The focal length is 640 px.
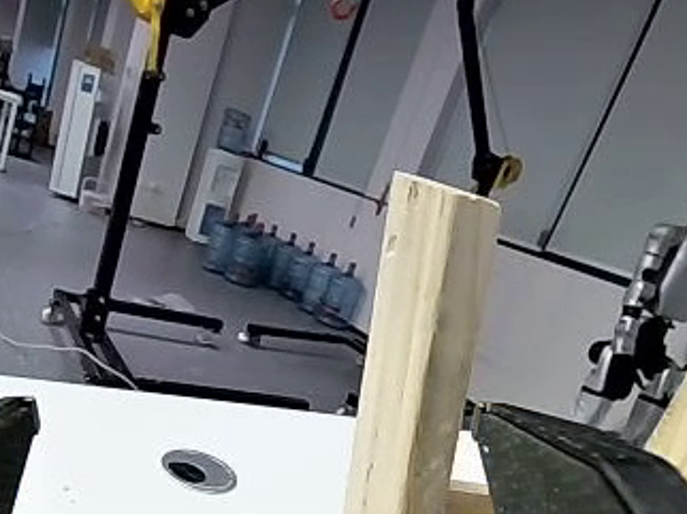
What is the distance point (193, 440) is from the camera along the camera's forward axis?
48.8 centimetres

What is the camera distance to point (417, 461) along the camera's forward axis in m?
0.175

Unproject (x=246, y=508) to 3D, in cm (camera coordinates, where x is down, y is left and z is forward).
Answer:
(17.4, 6.6, 42.2)

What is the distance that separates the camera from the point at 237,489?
0.440 meters

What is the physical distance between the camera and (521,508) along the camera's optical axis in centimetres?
8.4

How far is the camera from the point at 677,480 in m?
0.069

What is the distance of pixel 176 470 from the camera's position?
435 mm

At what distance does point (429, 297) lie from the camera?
0.169m

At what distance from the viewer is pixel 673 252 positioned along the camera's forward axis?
1.905 m

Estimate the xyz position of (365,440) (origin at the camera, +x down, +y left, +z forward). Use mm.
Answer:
(55, -7, 190)

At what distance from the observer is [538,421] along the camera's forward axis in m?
0.089
